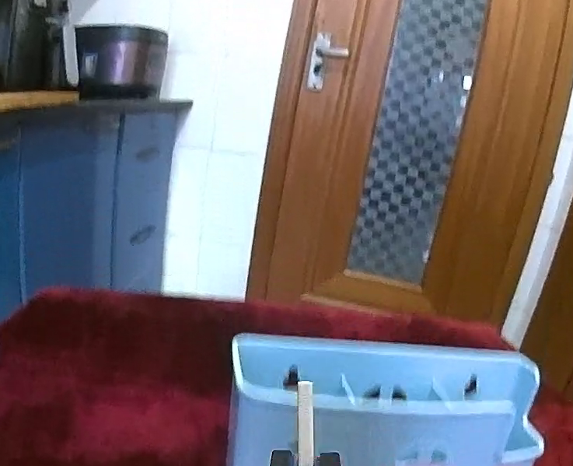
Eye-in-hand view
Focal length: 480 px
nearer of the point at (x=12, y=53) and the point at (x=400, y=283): point at (x=12, y=53)
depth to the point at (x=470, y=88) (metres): 1.33
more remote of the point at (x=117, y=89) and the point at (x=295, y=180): point at (x=295, y=180)
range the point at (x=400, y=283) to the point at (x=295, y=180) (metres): 0.47
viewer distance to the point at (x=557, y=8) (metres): 1.21
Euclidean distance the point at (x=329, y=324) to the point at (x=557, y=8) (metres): 1.33
